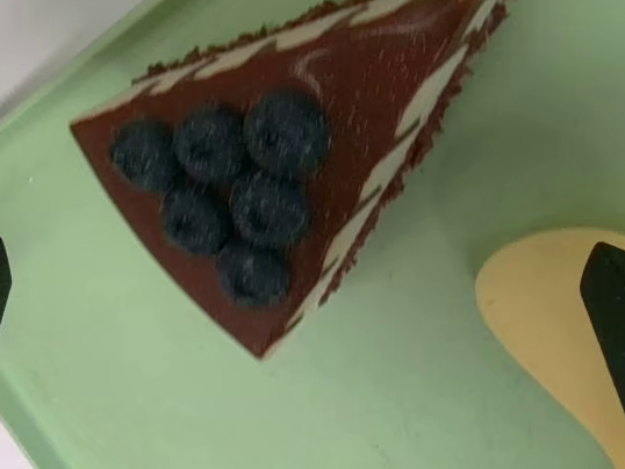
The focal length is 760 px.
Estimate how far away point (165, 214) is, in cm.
15.8
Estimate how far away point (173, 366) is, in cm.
26.0
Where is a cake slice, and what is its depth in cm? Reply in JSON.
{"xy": [254, 146], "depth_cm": 13.9}
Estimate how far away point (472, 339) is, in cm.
19.2
